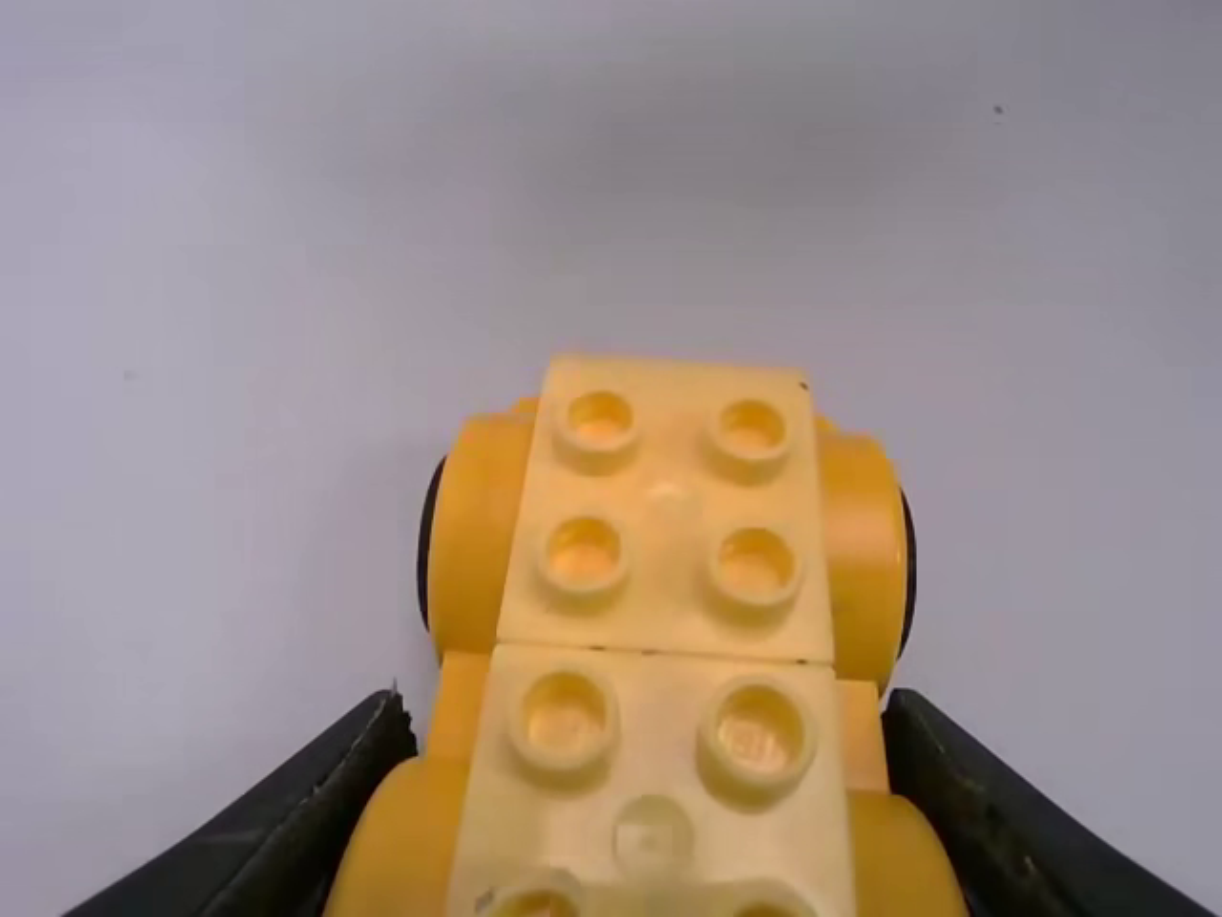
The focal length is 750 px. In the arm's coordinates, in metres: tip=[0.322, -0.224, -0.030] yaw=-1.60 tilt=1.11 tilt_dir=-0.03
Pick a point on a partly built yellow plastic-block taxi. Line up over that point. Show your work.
Partly built yellow plastic-block taxi: pixel (669, 597)
Going straight down, the gripper lands at: (631, 736)
Error right in the picture ≈ 0.004 m
Error up in the picture ≈ 0.004 m
Picture right, in the arm's axes = (cos(yaw), sin(yaw)) = (cos(-1.60), sin(-1.60)) = (-0.029, -1.000)
Picture up, in the arm's axes = (-sin(yaw), cos(yaw)) = (1.000, -0.029)
Move = error right * picture right + error up * picture up = 0.004 * (-0.029, -1.000) + 0.004 * (1.000, -0.029) = (0.004, -0.004) m
Target = tip + move = (0.322, -0.224) + (0.004, -0.004) = (0.326, -0.228) m
Distance to move = sqrt(0.004^2 + (-0.004)^2) = 0.006 m
Lined up already (within 0.02 m)? 0.006 < 0.02, so yes
